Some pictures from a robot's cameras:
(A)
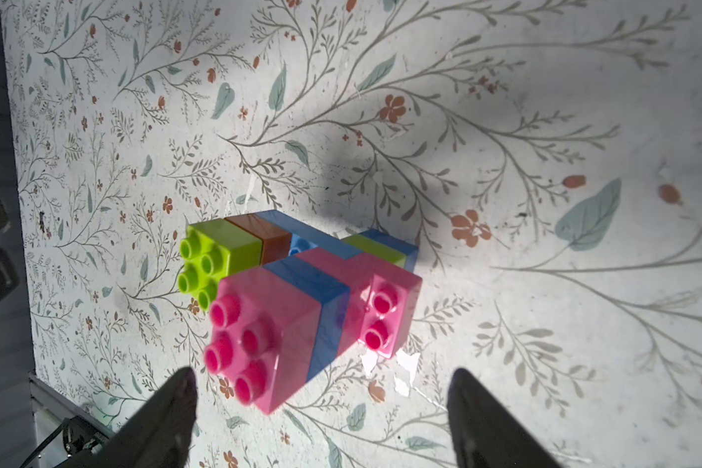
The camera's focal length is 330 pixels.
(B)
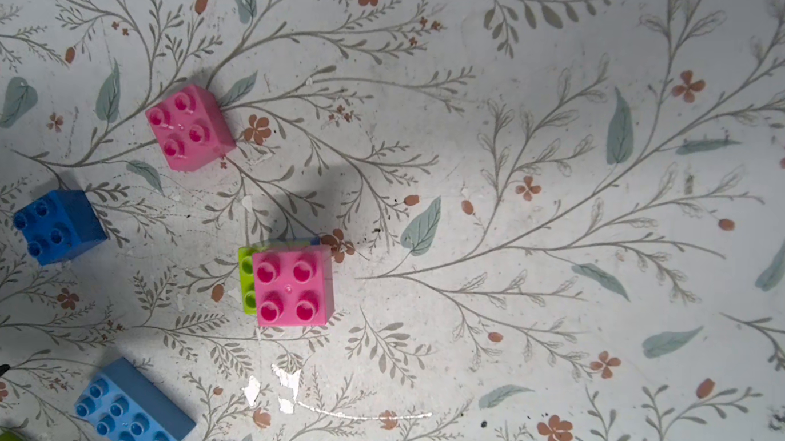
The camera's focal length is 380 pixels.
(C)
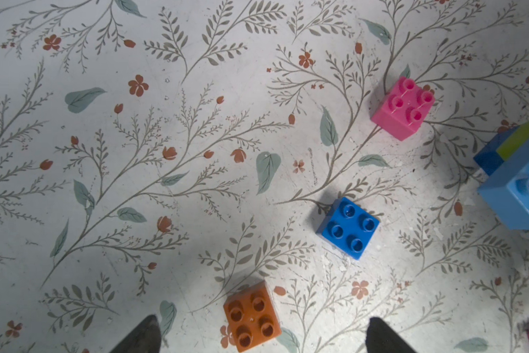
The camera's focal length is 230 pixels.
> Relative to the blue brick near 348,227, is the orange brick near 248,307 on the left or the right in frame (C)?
left
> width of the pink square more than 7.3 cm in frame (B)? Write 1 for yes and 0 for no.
0
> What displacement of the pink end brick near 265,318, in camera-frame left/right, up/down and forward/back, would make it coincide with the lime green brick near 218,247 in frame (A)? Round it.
3 cm to the left, 1 cm up, 4 cm forward
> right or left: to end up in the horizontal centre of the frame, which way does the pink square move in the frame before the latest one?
right
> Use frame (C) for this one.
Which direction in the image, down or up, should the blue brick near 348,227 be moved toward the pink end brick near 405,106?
up
